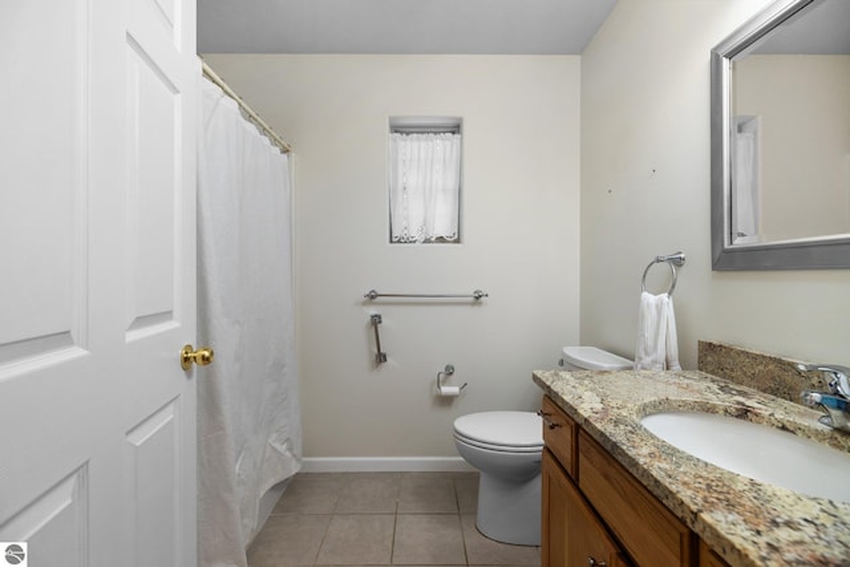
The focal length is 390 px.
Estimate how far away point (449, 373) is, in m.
2.19
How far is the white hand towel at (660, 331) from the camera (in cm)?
127.1
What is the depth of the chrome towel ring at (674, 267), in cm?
135.0
